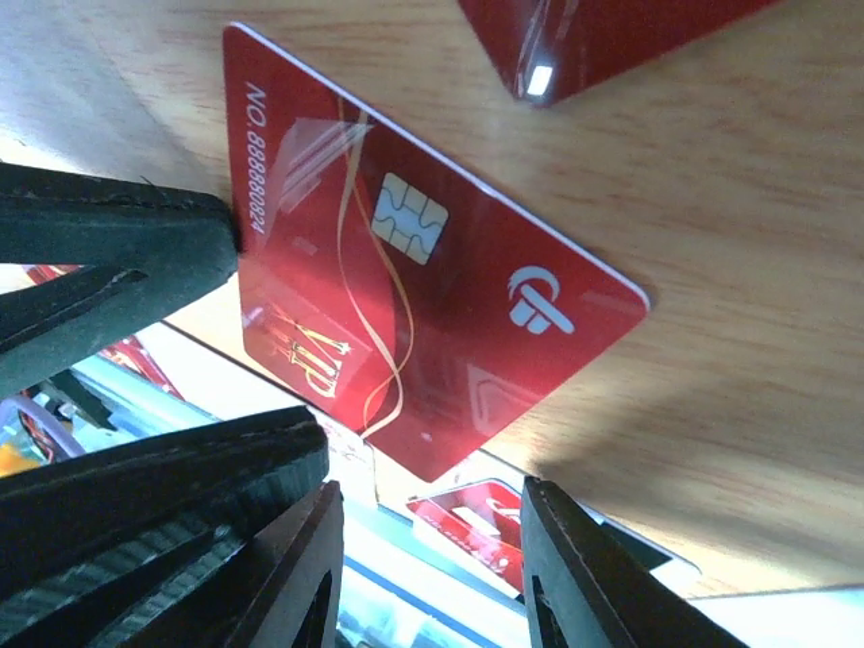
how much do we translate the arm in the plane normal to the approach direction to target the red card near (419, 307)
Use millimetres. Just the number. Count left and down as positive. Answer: +2, -42
